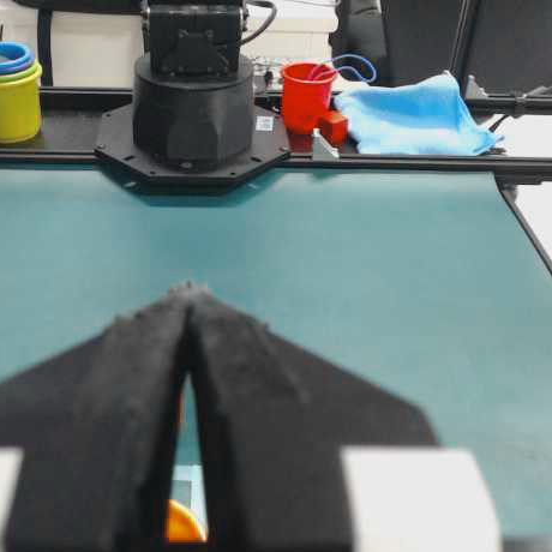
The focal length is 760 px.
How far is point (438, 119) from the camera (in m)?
0.976
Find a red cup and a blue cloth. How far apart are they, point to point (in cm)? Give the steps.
Red cup: pixel (309, 96), depth ~ 91.8 cm
Blue cloth: pixel (411, 117), depth ~ 98.3 cm
Offset in the image plane ~ 14.4 cm
Depth offset = 98.3 - 91.8 = 6.5 cm
Straight-line distance = sqrt(offset in the image plane**2 + depth offset**2) = sqrt(14.4**2 + 6.5**2) = 15.8 cm
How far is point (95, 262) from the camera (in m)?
0.692
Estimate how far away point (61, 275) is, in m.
0.671
